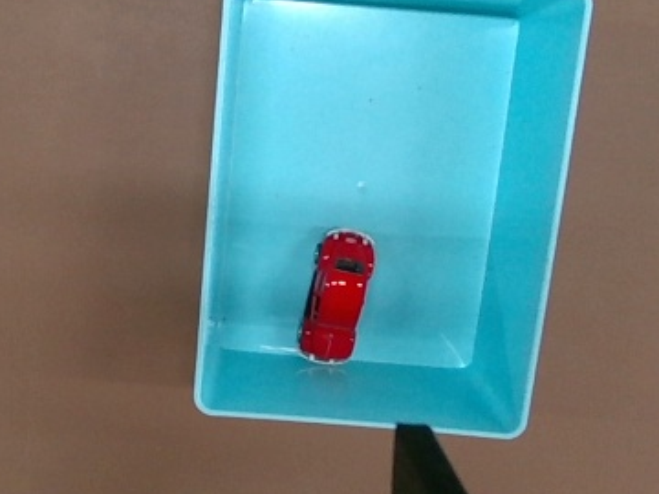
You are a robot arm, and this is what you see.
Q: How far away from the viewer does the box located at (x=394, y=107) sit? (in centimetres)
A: It's about 57.5 cm away.
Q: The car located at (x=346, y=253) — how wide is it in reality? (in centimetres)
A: Maybe 4.2 cm.
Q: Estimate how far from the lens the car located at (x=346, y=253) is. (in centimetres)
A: It's 56.5 cm away.
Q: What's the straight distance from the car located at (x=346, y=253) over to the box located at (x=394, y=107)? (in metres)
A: It's about 0.125 m.
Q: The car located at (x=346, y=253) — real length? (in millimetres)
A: I make the car located at (x=346, y=253) about 109 mm.
